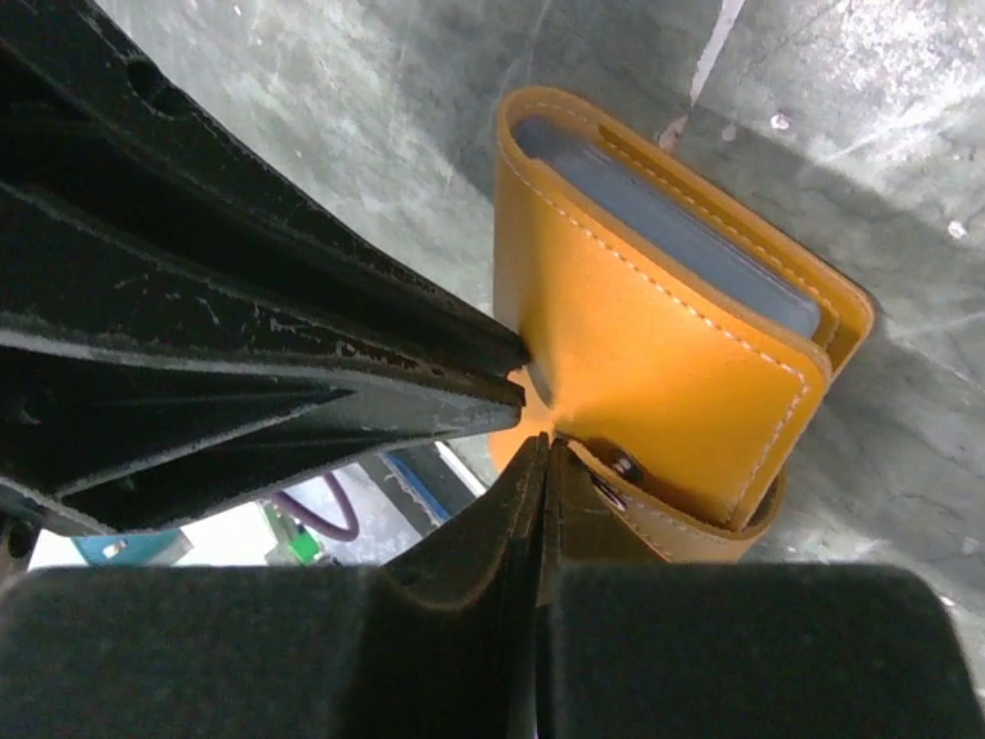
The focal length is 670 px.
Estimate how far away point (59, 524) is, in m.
0.12
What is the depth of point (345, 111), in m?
0.19
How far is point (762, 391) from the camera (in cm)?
9.4
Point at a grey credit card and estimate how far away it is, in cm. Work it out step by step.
Location: (611, 185)
Edge pixels: (520, 121), (814, 329)
Apparent size = √((814 - 520)² + (329 - 121)²) = 360 px
True size ≈ 6.2 cm
Distance = focal length × true size / apparent size = 670 × 6.2 / 360 = 11.5 cm
